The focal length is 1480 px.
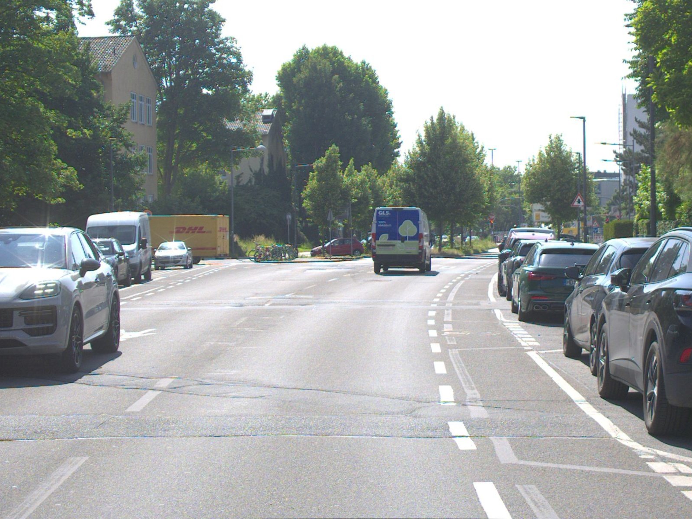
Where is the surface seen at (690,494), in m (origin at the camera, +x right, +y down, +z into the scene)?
(2.06, 1.39, 8.84)

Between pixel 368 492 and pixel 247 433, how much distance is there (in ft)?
9.11

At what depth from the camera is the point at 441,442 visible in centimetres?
1102

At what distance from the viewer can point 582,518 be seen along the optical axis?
802cm

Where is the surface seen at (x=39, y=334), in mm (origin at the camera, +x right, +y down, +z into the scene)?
(-3467, 849, 16782)

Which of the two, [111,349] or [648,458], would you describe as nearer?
[648,458]

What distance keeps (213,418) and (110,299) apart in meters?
6.24

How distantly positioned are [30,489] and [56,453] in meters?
1.47

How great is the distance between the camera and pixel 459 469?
31.9 feet

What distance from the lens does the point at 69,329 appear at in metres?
17.0

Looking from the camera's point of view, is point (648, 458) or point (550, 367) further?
point (550, 367)

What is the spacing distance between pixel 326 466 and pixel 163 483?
1186mm

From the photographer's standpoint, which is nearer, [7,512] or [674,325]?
[7,512]

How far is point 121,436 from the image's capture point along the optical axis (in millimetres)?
11425

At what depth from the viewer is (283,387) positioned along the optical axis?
15193 millimetres

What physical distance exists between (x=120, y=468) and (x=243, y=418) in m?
2.76

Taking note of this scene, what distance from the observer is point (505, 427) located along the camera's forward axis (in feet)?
38.8

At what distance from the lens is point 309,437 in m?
11.3

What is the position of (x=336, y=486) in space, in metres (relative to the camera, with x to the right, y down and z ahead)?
(-0.06, 1.37, 9.02)

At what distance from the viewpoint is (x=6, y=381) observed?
52.3 ft

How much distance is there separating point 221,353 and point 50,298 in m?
3.11

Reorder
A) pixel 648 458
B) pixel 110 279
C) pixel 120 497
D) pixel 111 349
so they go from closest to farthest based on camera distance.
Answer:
1. pixel 120 497
2. pixel 648 458
3. pixel 110 279
4. pixel 111 349

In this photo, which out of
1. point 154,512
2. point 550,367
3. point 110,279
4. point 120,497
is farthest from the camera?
point 110,279
